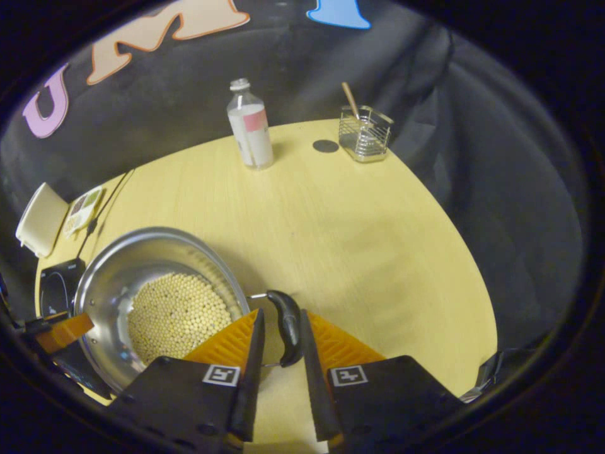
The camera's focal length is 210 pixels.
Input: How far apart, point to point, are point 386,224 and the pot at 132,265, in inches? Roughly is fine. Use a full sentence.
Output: The distance of point 386,224 from the pot at 132,265 is about 15 in.
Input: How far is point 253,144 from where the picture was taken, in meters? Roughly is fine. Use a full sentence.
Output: The range from the camera to point 253,144 is 0.32 m.
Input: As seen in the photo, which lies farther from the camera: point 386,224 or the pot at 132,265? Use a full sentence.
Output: In terms of distance to the camera, between point 386,224 and the pot at 132,265 the larger belongs to point 386,224.
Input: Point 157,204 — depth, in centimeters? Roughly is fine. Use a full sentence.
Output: From the viewpoint of this photo, point 157,204 is 32 cm away.
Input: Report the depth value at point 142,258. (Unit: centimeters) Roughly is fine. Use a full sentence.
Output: Point 142,258 lies at roughly 20 cm from the camera.
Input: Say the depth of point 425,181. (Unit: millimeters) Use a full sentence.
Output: The range from the camera to point 425,181 is 685 mm.
